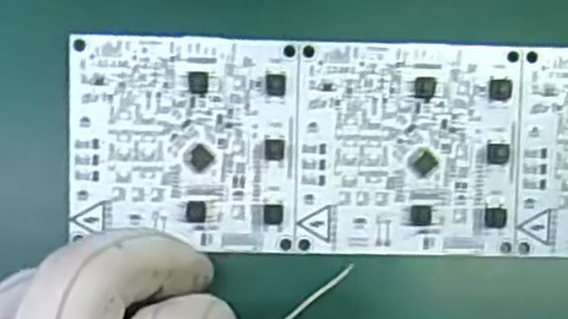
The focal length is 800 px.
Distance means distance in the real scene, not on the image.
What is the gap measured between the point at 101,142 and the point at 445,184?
109 millimetres

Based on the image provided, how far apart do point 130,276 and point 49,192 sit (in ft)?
0.220

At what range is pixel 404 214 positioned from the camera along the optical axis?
254mm

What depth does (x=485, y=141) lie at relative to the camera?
0.254 metres

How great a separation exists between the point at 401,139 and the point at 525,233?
0.166 ft

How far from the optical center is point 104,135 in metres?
0.253

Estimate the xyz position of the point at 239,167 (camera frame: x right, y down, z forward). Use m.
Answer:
(-0.014, 0.003, 0.253)

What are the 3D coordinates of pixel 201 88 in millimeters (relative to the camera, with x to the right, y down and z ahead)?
(-26, -22, 253)

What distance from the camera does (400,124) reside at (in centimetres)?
25.4

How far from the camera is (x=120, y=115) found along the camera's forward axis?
0.253 metres

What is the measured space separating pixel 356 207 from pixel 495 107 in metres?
0.054

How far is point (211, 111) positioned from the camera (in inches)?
9.95

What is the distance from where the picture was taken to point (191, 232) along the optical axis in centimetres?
25.4

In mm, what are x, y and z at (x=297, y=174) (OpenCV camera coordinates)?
(4, 5, 254)

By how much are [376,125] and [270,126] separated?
0.110 feet

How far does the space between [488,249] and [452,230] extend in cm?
1.4

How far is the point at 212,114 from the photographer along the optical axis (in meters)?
0.253

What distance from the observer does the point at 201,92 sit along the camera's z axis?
9.95 inches
